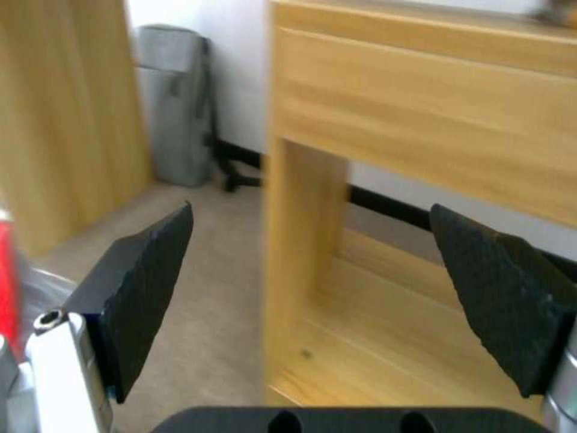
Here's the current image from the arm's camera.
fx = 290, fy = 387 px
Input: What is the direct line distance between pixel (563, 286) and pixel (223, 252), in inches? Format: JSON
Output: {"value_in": 30.5}
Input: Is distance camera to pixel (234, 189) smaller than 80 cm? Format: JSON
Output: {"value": false}
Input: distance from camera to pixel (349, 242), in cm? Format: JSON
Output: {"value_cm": 71.0}
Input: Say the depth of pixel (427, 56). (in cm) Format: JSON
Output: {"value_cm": 21.3}
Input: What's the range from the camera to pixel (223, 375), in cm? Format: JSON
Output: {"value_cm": 56.8}
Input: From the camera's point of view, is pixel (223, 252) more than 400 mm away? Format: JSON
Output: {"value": true}
